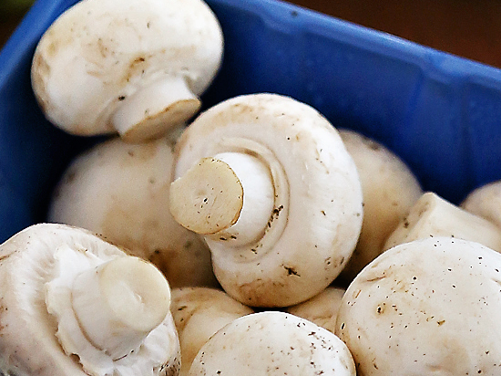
Let me know the depth of the mushroom cap at pixel 442,338.
A) 33.6 centimeters B) 67.1 centimeters C) 16.8 centimeters D) 134.1 centimeters
Answer: A
What's the camera depth reading for the upside-down mushroom at pixel 268,196?
A) 17.6 centimeters B) 156.3 centimeters C) 36.5 centimeters D) 75.5 centimeters
Answer: C
the depth at the point at 32,188?
A) 64.5 centimeters B) 25.4 centimeters C) 40.4 centimeters
Answer: C
Estimate the distance from the camera to the point at 37,270.
A) 34.5 centimeters B) 16.1 centimeters
Answer: A
Need depth of the point at 32,281 from the camera.
A) 20.1 centimeters B) 34.2 centimeters
Answer: B
distance from camera to the point at 234,246?
A) 8.0 centimeters B) 17.2 centimeters C) 36.9 centimeters
Answer: C
